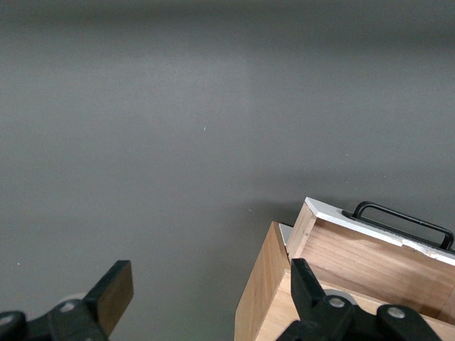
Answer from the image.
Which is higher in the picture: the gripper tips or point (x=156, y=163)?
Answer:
Point (x=156, y=163)
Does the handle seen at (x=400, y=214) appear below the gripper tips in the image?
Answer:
No
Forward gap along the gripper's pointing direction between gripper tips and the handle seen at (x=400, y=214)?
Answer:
0.277 m
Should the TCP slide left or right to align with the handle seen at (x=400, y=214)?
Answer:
Right
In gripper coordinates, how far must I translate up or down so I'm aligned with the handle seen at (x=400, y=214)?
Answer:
0.029 m down
